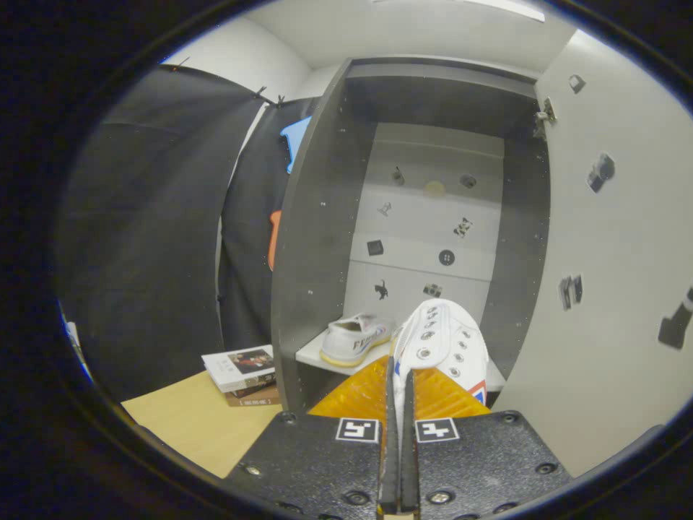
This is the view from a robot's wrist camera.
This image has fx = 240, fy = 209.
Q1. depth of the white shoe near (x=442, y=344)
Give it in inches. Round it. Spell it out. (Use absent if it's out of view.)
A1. five inches

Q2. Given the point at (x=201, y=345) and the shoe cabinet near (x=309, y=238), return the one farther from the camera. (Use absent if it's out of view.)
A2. the point at (x=201, y=345)

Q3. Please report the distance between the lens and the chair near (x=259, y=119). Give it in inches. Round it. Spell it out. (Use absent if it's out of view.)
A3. absent

